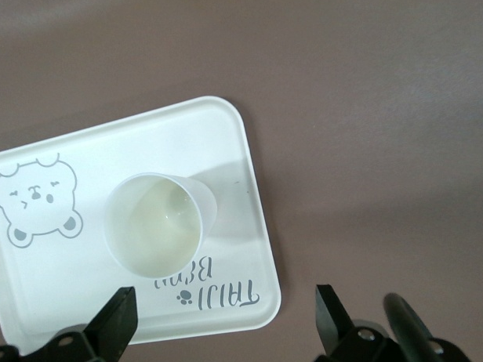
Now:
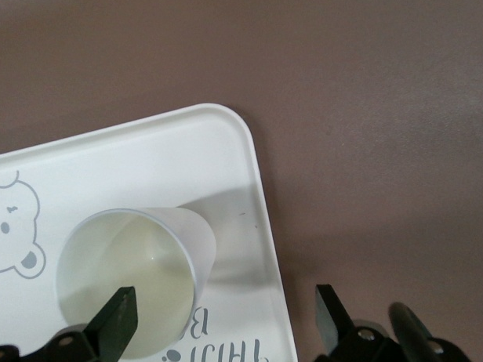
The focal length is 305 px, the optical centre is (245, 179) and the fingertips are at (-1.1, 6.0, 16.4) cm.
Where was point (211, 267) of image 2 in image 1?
[213, 223]
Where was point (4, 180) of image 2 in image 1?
[47, 160]
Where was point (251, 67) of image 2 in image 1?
[242, 66]
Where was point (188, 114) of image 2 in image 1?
[192, 104]
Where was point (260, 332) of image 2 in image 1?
[252, 274]
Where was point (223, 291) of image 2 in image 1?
[222, 243]
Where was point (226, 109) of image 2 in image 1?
[223, 100]
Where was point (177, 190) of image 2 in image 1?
[185, 164]
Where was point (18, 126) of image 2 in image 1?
[57, 117]
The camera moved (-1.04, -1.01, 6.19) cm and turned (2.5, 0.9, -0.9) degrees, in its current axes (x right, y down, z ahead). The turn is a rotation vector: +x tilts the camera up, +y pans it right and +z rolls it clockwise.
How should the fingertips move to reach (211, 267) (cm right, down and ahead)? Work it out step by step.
Match in image 1: (213, 223)
Lens distortion: small
With the camera's turn undone = (213, 223) rotated by (-2.5, -0.9, 0.9) degrees = (207, 236)
Shift in y = 236 - 267 = -31 px
Pixels from centre = 236 - 179 = 57 px
Depth = (focal length * move down - pixels from centre * move ahead) / shift = (305 * (-1.01) - 57 * 6.19) / (-31) = (-308.05 - 352.83) / (-31) = -660.88 / (-31) = 21.3 cm
Right of the camera = (x - centre x) * depth / focal length = (211 - 245) * 21.3 / 305 = -2.4 cm
Down from the camera = (y - centre y) * depth / focal length = (267 - 179) * 21.3 / 305 = 6.1 cm
From the fingertips = (right, down, depth) - fingertips = (-2.4, 6.1, 21.3) - (-1.1, 6.0, 16.4) = (-1.3, 0.1, 4.9) cm
If I closed now, would that point be between the fingertips? no
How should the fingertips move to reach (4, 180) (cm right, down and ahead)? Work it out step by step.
Match in image 1: (47, 160)
Lens distortion: small
With the camera's turn undone = (47, 160) rotated by (-2.5, -0.9, 0.9) degrees = (41, 170)
Shift in x = 41 - 4 = 37 px
Pixels from centre = 41 - 245 = -204 px
Depth = (focal length * move right - pixels from centre * move ahead) / shift = (305 * (-1.04) - (-204) * 6.19) / 37 = (-317.2 - (-1262.76)) / 37 = 945.56 / 37 = 25.6 cm
Right of the camera ~ -20.6 cm
Down from the camera ~ 0.1 cm
From the fingertips = (right, down, depth) - fingertips = (-20.6, 0.1, 25.6) - (-1.1, 6.0, 16.4) = (-19.5, -5.9, 9.2) cm
If I closed now, would that point be between the fingertips? no
